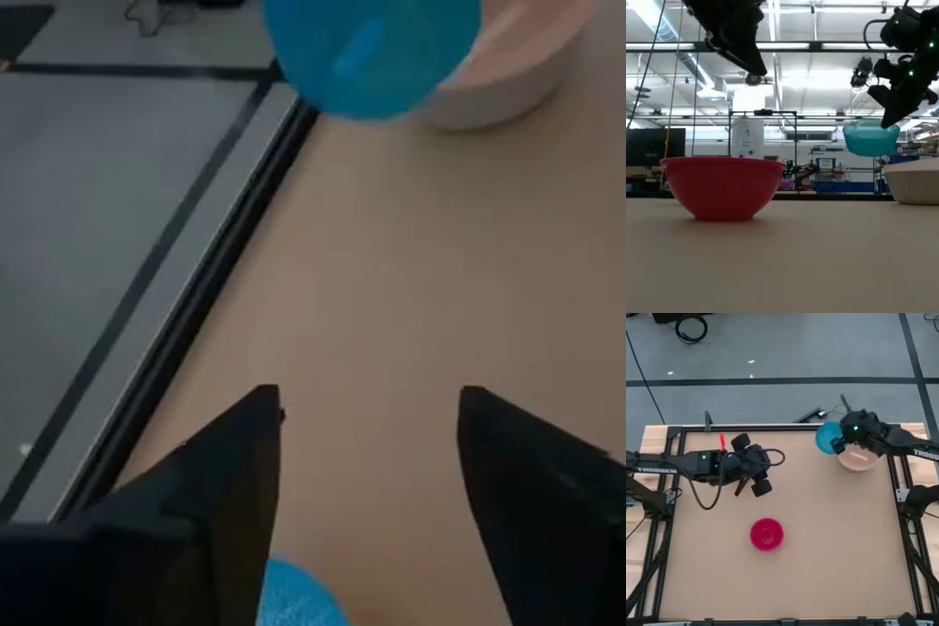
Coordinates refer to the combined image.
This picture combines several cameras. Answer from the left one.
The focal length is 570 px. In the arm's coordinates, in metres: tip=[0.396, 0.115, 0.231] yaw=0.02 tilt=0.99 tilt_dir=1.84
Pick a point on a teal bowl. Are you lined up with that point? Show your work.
Teal bowl: pixel (367, 51)
Where the gripper would land if lowered straight down: (503, 590)
Error right in the picture ≈ -0.011 m
Error up in the picture ≈ 0.225 m
Picture right, in the arm's axes = (cos(yaw), sin(yaw)) = (cos(0.02), sin(0.02)) = (1.000, 0.020)
Picture up, in the arm's axes = (-sin(yaw), cos(yaw)) = (-0.020, 1.000)
Move = error right × picture right + error up × picture up = -0.011 × (1.000, 0.020) + 0.225 × (-0.020, 1.000) = (-0.015, 0.225) m
Goal = tip + move = (0.396, 0.115) + (-0.015, 0.225) = (0.381, 0.340) m
Distance to move = √((-0.015)² + 0.225²) = 0.225 m
Lined up (within 0.02 m)? 0.225 ≥ 0.02, so no
